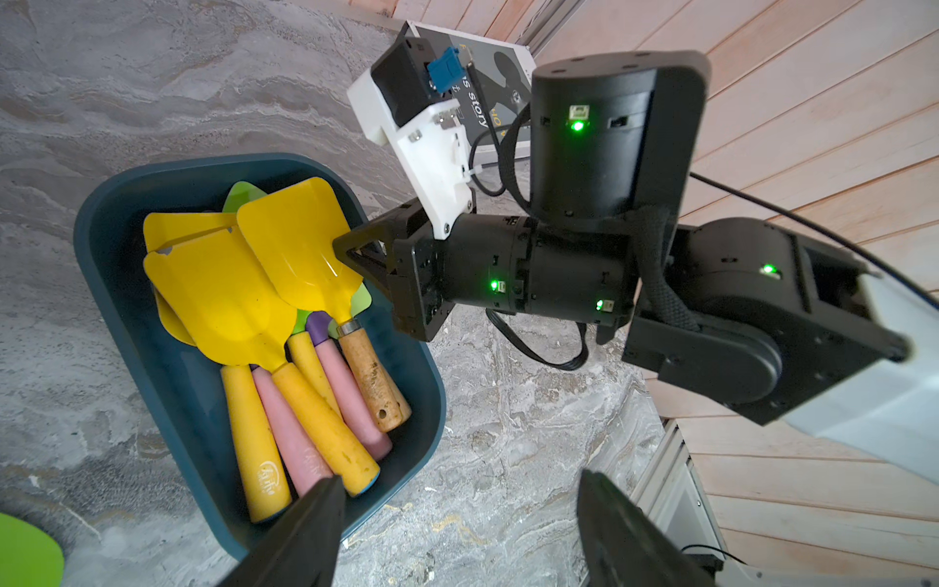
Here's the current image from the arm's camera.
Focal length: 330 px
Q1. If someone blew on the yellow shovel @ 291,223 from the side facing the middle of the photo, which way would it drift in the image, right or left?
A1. left

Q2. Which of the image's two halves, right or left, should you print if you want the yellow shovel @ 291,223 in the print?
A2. left

